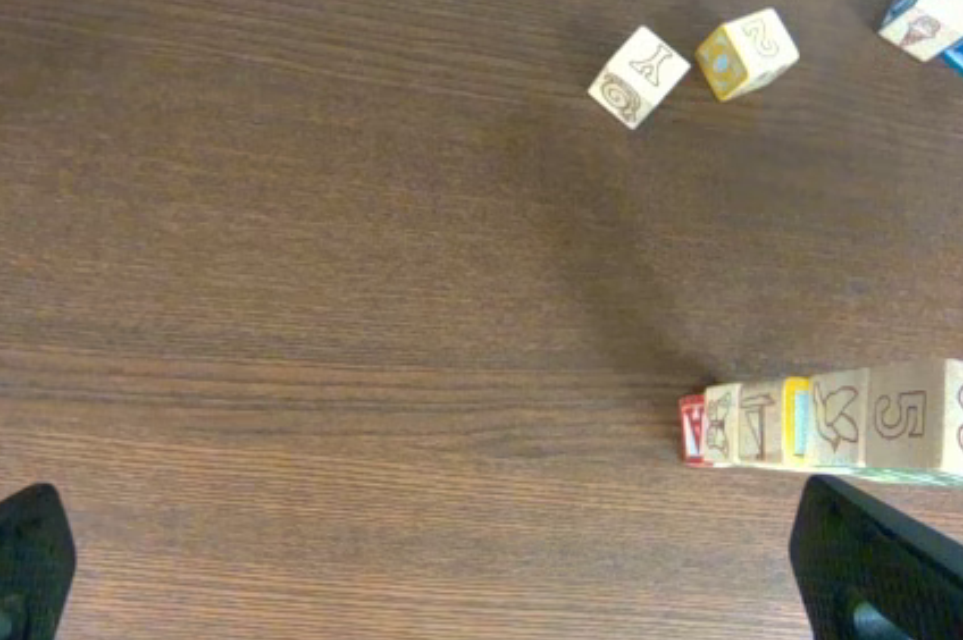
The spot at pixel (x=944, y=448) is 15.0 cm above the table.
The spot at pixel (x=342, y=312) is 0.0 cm above the table.
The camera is 32.7 cm above the table.
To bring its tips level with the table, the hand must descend 22.7 cm.
